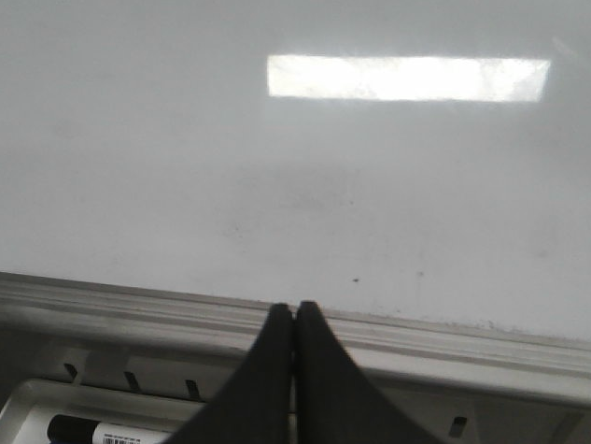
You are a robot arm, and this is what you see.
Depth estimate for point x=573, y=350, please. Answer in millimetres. I'd estimate 196 millimetres.
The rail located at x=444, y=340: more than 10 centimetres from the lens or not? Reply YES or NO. YES.
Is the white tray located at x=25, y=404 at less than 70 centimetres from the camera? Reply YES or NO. YES.
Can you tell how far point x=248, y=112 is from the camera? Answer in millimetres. Around 230 millimetres.
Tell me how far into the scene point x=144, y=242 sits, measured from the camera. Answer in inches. The depth is 8.5 inches.
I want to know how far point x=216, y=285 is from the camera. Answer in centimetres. Around 21.2 centimetres.
